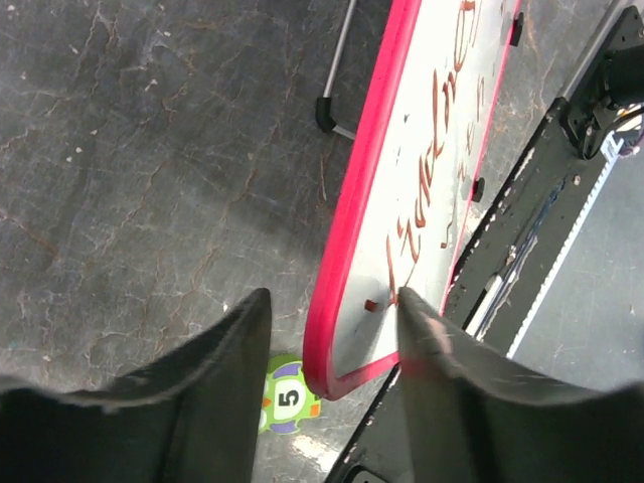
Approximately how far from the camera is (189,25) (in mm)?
278

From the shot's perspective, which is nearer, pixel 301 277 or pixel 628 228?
pixel 301 277

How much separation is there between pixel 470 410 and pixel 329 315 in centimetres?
3.8

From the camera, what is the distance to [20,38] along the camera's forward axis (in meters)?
0.238

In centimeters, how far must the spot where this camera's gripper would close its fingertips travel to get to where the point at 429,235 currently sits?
6.3

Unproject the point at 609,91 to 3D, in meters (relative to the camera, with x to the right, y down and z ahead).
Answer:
(0.328, -0.172, 0.481)

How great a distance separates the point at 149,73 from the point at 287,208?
12.3cm

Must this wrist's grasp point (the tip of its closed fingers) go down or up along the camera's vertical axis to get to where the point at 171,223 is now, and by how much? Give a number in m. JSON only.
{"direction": "up", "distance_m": 0.030}

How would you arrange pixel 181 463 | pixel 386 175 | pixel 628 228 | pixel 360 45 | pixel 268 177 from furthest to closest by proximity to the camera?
pixel 628 228 > pixel 360 45 > pixel 268 177 > pixel 386 175 > pixel 181 463

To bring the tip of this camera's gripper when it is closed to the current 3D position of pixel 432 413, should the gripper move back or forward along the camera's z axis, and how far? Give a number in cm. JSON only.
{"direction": "back", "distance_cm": 5.9}

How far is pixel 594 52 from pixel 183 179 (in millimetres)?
481

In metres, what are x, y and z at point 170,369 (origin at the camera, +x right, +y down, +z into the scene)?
(-0.029, 0.024, 0.083)

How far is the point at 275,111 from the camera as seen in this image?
1.015ft

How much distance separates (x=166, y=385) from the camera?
7.3 cm

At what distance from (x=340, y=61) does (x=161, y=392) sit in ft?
1.013

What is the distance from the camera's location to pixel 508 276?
0.443 metres

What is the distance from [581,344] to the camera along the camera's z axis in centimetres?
51.9

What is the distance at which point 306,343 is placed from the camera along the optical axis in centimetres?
9.7

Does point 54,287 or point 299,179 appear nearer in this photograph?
point 54,287

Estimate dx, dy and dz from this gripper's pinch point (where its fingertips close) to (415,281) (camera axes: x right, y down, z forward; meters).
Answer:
(0.036, -0.002, 0.032)

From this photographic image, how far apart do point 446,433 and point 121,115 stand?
258 millimetres

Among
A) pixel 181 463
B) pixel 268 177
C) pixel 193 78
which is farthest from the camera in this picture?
pixel 268 177

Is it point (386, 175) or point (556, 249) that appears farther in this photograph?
point (556, 249)

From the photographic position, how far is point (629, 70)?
0.458 meters

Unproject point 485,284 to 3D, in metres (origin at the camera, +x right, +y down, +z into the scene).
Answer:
(0.164, 0.043, 0.429)

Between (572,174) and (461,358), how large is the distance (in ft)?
1.582

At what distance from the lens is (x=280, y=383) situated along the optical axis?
12.14 inches
